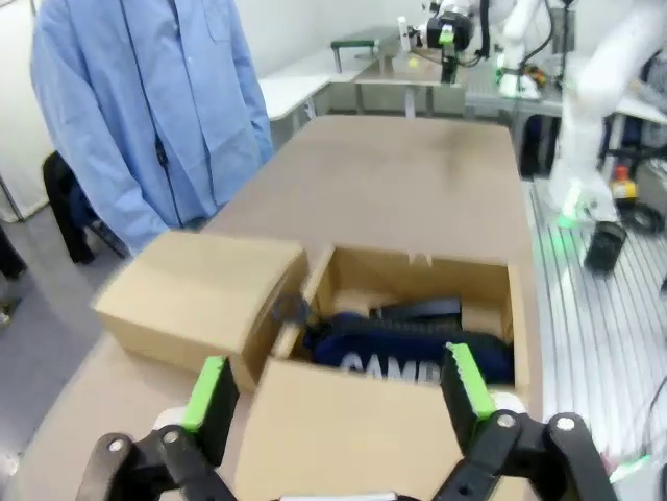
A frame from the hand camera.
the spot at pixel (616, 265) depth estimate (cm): 68.2
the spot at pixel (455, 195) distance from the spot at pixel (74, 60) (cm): 73.7
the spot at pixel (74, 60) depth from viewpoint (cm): 47.2
